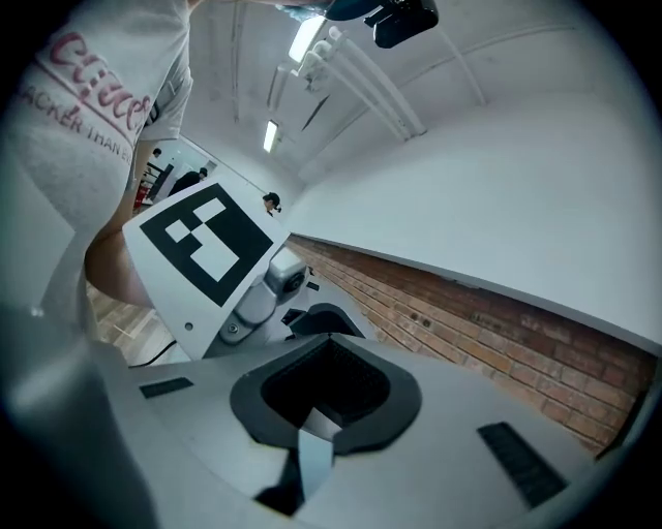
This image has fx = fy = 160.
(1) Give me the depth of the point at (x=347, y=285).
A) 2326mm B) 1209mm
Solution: B)
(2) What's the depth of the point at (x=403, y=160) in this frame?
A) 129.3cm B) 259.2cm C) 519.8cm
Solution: A)
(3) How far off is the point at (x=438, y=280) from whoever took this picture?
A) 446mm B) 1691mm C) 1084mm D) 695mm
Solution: D)
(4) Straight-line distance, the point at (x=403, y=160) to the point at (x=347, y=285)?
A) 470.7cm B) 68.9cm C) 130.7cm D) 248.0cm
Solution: C)
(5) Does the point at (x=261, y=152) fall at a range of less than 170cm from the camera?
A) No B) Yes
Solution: A)
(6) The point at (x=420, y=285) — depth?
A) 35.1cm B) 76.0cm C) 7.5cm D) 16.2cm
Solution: B)
